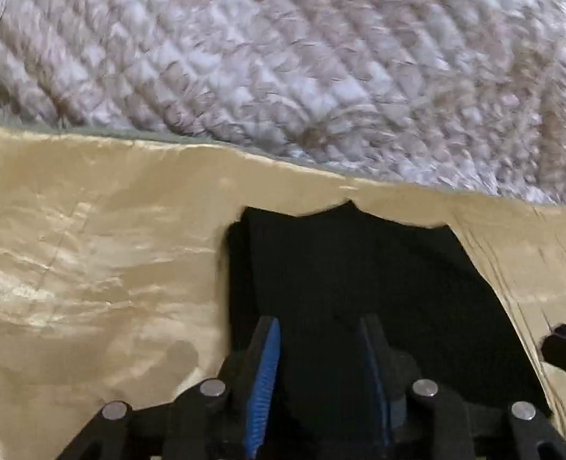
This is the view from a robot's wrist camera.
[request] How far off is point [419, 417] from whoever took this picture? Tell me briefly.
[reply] The picture puts point [419, 417] at a depth of 2.7 inches.
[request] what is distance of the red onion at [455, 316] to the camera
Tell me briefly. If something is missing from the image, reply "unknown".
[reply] unknown
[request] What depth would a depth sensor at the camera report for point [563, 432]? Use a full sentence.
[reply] Relative to the camera, point [563, 432] sits at a depth of 6.3 inches.
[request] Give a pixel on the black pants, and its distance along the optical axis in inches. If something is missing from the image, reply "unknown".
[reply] [348, 276], 8.6 inches
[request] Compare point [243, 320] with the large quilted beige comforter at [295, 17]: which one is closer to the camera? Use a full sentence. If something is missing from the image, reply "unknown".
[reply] Between point [243, 320] and the large quilted beige comforter at [295, 17], the one closer to the camera is point [243, 320].
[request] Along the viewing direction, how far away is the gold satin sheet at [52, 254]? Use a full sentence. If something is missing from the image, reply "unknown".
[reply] In camera coordinates, the gold satin sheet at [52, 254] has a depth of 8.6 inches.
